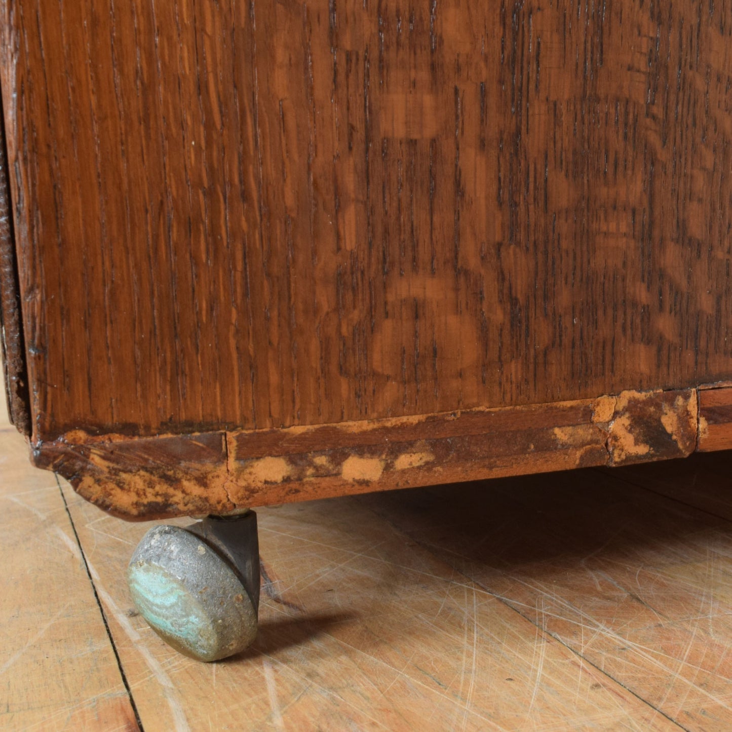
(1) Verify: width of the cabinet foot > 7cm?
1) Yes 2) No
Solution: 2)
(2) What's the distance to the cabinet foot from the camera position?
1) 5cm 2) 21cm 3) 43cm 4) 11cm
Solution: 3)
